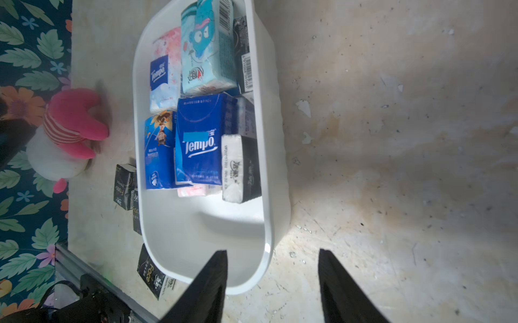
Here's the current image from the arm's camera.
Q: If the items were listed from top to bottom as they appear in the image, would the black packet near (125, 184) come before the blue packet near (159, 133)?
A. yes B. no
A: B
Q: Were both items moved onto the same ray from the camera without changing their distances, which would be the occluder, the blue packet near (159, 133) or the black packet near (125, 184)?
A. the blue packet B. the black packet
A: A
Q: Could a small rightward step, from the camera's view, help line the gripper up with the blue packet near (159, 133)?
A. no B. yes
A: A
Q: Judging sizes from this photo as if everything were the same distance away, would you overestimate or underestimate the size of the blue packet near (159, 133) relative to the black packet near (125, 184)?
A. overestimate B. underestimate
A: A
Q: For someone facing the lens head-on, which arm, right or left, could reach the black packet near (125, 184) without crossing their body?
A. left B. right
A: B
